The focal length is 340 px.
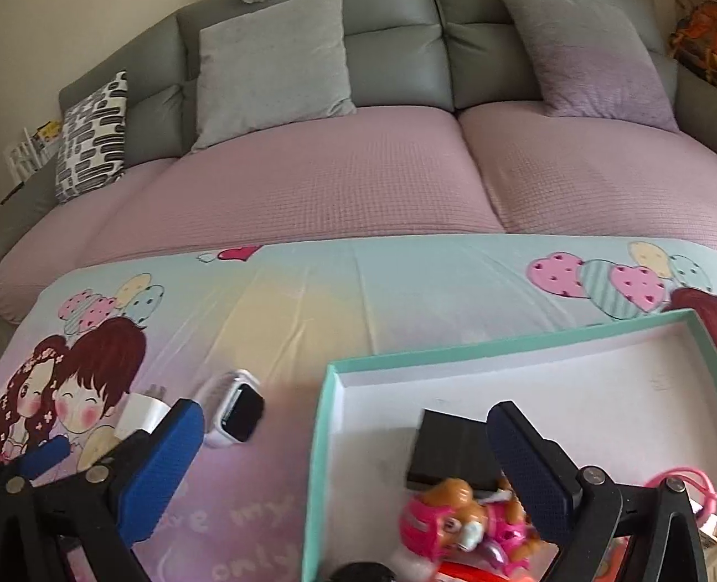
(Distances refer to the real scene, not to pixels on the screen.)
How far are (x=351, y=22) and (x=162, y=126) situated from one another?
0.655 m

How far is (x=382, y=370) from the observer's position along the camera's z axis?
0.214 metres

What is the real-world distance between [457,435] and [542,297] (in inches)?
5.85

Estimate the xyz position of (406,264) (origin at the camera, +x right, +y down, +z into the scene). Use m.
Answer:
(0.044, -0.024, 0.309)

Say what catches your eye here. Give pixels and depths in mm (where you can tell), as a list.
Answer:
- pink ring [694,479]
- black charger [453,448]: 158 mm
- teal-rimmed box [322,443]: 181 mm

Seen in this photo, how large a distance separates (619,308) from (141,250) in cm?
61.2

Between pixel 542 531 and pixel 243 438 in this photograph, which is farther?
pixel 243 438

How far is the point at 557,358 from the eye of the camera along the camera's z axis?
20.4 centimetres

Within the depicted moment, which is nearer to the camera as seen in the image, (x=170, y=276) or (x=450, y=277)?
(x=450, y=277)

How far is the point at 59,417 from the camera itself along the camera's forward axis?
0.781 feet

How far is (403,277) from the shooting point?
0.970 ft

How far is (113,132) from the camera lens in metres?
0.788

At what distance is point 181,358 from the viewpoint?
27.0 cm

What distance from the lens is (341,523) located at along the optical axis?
163mm

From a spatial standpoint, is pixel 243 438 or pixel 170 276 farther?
pixel 170 276

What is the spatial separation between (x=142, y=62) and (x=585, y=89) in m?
1.279

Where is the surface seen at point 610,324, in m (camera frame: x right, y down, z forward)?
(0.173, 0.021, 0.186)

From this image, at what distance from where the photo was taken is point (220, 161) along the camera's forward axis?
61.5 centimetres
